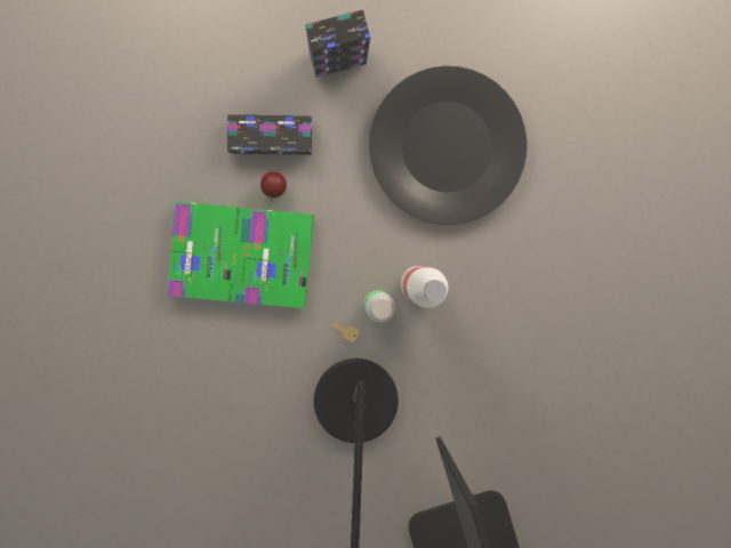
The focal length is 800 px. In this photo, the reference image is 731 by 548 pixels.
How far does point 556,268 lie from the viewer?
4.384 ft

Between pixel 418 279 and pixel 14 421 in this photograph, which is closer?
pixel 418 279

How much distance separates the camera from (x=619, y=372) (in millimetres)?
1345

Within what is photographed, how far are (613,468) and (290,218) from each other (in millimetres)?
686

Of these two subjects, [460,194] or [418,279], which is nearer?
[418,279]

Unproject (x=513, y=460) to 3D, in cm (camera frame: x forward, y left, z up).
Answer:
(134.3, -24.9, -31.4)

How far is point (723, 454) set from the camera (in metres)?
1.356

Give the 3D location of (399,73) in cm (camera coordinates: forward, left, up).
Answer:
(131.8, -5.6, 33.1)

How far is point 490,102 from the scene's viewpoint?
4.304 ft

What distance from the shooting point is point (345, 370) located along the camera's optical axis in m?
1.311

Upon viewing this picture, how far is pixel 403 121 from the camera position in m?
1.314

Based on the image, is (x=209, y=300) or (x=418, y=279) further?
(x=209, y=300)

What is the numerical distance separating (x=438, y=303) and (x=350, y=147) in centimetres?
31.6

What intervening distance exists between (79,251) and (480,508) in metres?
0.787

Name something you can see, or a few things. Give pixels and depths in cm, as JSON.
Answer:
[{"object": "bottle", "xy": [379, 306], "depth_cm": 121.5}, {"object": "plate", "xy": [448, 145], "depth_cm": 132.0}, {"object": "ball", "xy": [273, 184], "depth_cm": 127.3}, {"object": "book", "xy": [240, 255], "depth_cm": 129.4}]

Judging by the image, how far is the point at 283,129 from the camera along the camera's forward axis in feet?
4.187

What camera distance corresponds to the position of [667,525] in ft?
4.449

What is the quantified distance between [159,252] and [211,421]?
0.292 meters
